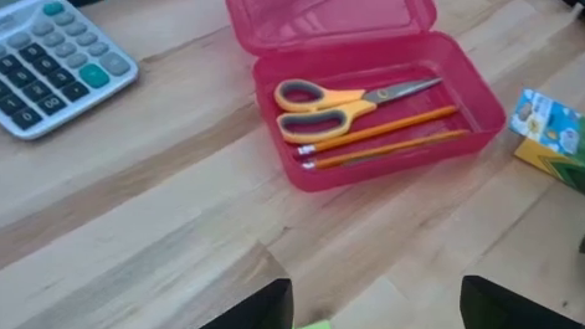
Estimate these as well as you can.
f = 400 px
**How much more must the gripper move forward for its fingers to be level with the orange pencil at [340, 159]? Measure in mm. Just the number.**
271

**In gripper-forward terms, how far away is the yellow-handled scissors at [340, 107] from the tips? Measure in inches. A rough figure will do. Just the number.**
12

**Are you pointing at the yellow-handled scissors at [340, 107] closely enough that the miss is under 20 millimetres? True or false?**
false

